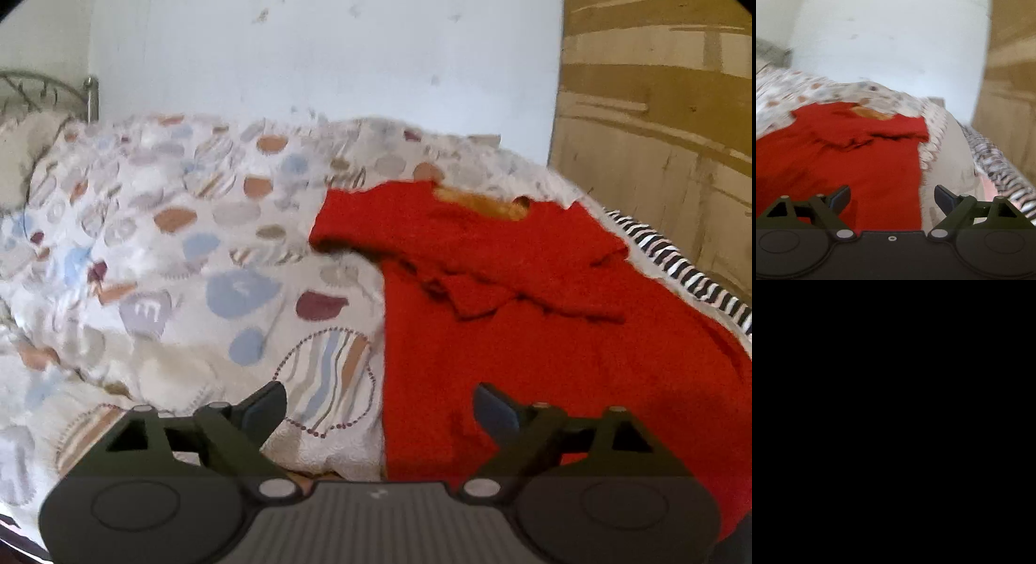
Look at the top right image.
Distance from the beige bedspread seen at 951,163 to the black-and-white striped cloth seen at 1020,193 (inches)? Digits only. 8.0
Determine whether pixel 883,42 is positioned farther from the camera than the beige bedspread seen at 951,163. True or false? true
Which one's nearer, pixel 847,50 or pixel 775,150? pixel 775,150
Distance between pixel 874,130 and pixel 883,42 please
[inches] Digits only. 56.4
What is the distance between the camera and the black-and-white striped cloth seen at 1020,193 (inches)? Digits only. 11.5
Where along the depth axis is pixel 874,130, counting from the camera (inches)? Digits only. 15.8
